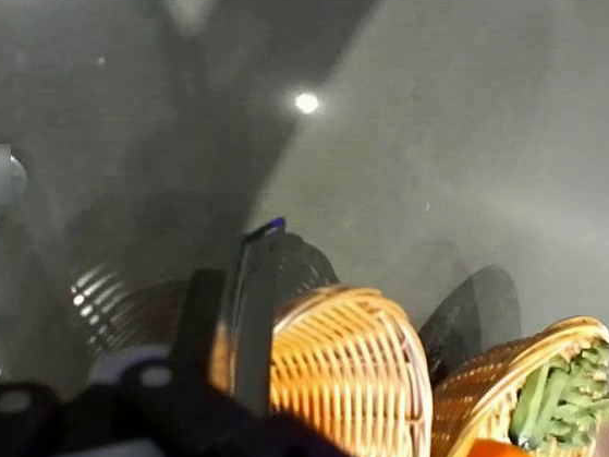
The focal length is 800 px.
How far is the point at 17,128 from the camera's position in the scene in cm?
23.1

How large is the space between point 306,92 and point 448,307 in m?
0.176

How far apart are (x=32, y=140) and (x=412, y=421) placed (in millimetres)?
190

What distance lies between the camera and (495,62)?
421 mm

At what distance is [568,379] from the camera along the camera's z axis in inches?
15.77

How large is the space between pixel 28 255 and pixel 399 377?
155 millimetres

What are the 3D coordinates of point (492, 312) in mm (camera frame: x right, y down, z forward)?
(113, 50, 483)

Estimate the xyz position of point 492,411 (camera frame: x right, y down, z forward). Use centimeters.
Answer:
(8.8, 8.5, 37.4)

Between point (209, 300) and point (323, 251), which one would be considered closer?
point (209, 300)

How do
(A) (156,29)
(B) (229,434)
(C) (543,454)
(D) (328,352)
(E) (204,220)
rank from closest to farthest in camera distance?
1. (B) (229,434)
2. (A) (156,29)
3. (E) (204,220)
4. (D) (328,352)
5. (C) (543,454)

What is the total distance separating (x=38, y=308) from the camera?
0.249 meters

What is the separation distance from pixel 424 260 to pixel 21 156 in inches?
9.12

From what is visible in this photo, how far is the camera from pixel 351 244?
1.187 feet

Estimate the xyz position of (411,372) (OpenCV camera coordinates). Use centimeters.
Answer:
(4.3, 5.8, 32.1)

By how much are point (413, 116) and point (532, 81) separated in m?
0.116

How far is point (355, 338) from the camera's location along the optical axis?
0.311 m

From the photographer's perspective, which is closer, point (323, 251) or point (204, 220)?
point (204, 220)

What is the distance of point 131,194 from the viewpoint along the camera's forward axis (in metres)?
0.266

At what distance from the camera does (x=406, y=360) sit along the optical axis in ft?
1.046

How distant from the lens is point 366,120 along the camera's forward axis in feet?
1.149

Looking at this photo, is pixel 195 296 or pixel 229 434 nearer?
pixel 229 434

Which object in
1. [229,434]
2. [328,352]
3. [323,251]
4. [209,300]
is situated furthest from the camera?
[323,251]
